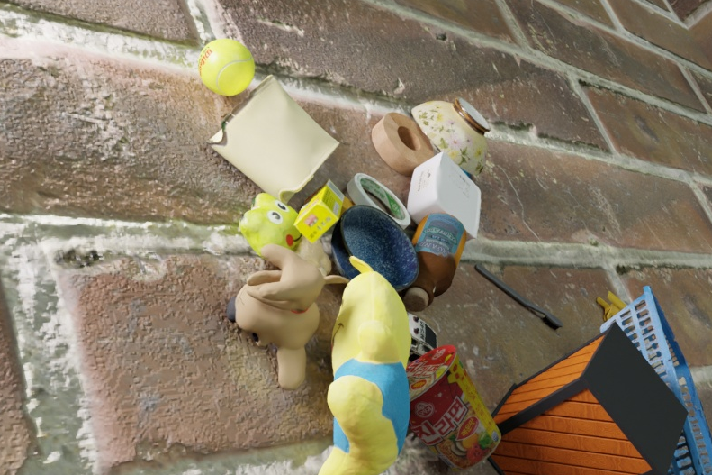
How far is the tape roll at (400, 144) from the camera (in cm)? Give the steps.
Opposite edges: (381, 118), (420, 164)
Real span ≈ 8.7 cm
Span in the image = √((420 - 381)² + (164 - 118)²) = 60 px
Focal length ≈ 830 px
Depth = focal length · real span / span in the image = 830 · 8.7 / 60 = 120.3 cm
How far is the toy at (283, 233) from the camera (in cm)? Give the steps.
Opposite edges: (243, 213), (330, 271)
Real span ≈ 11.4 cm
Span in the image = √((330 - 243)² + (271 - 213)²) = 105 px
Depth = focal length · real span / span in the image = 830 · 11.4 / 105 = 90.1 cm
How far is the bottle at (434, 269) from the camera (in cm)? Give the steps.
Opposite edges: (447, 214), (415, 312)
Real span ≈ 12.9 cm
Span in the image = √((447 - 415)² + (312 - 214)²) = 103 px
Depth = focal length · real span / span in the image = 830 · 12.9 / 103 = 104.0 cm
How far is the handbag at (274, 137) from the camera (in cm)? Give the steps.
Opposite edges: (232, 112), (306, 185)
Real span ≈ 11.9 cm
Span in the image = √((306 - 232)² + (185 - 112)²) = 104 px
Depth = focal length · real span / span in the image = 830 · 11.9 / 104 = 95.0 cm
